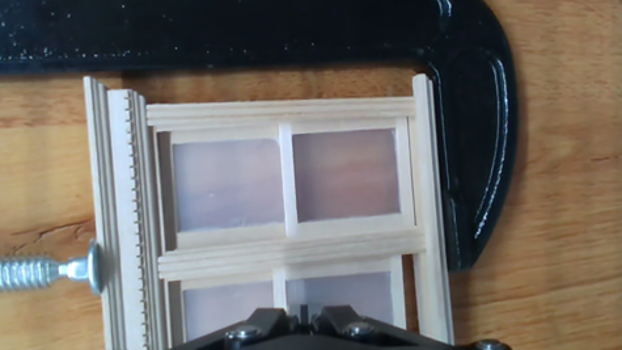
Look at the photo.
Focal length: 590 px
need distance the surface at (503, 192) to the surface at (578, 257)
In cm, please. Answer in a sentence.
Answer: A string stretched from the surface at (503, 192) to the surface at (578, 257) would measure 6.4 cm.
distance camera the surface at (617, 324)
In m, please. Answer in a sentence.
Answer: The range from the camera to the surface at (617, 324) is 0.307 m.
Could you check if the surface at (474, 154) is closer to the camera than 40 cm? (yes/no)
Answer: yes
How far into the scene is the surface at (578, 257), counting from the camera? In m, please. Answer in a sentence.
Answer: The estimated depth of the surface at (578, 257) from the camera is 0.301 m.
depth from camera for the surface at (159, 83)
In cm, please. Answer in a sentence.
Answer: The depth of the surface at (159, 83) is 26.2 cm.
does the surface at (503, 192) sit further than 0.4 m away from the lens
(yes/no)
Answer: no
